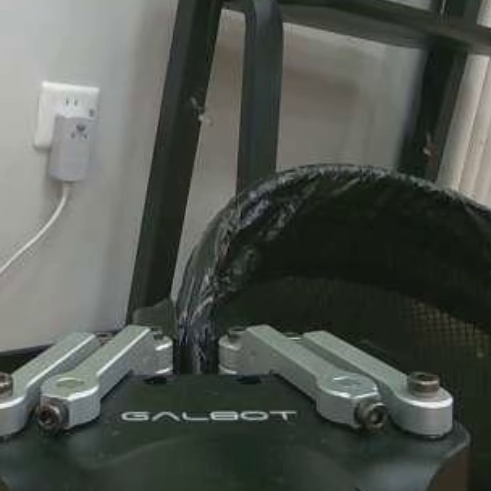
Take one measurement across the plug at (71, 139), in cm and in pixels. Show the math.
Physical span ≈ 8.5 cm
Opposite edges: (66, 182), (75, 116)
Span in pixels = √((75 − 66)² + (182 − 116)²) = 67 px
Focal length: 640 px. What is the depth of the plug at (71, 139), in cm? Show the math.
Depth = focal length × physical span ÷ span in pixels = 640 × 8.5 ÷ 67 = 81.2 cm
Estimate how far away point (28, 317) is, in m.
0.879
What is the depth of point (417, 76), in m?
1.220
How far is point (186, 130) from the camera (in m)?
0.788
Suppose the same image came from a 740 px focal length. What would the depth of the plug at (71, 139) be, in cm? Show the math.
Depth = focal length × physical span ÷ span in pixels = 740 × 8.5 ÷ 67 = 93.9 cm
